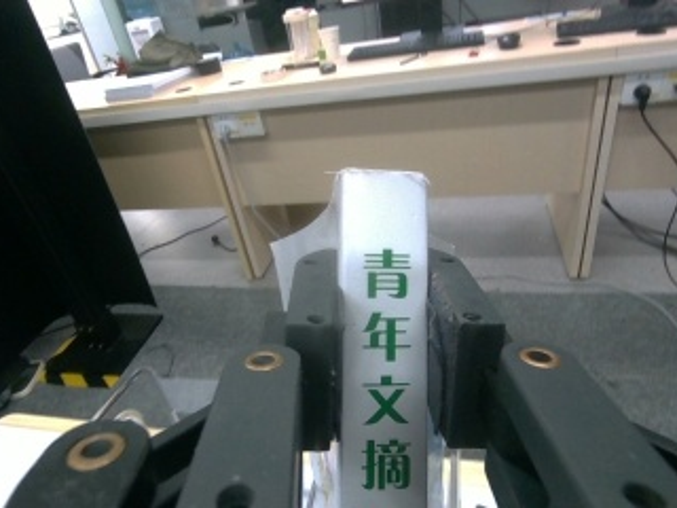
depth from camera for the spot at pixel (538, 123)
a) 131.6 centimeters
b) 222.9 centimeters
a)
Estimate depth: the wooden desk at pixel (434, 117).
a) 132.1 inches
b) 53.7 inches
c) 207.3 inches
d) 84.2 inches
b)
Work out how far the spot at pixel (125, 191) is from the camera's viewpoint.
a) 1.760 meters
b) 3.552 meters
a)
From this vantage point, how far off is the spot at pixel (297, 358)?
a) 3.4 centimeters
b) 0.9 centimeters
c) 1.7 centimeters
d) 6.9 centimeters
d)
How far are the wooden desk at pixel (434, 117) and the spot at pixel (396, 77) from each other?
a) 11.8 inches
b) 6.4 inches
b)
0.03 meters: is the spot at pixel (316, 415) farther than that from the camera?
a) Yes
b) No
a)
